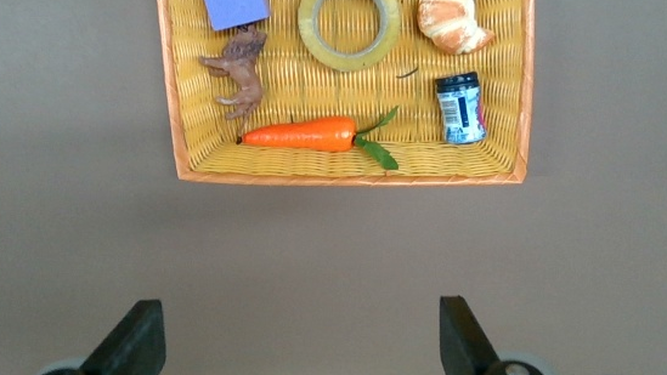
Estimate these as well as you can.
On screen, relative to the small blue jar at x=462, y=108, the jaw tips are lower.
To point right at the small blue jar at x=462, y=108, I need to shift 6.2 inches right and 1.8 inches up.
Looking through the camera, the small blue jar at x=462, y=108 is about 20.8 inches away.
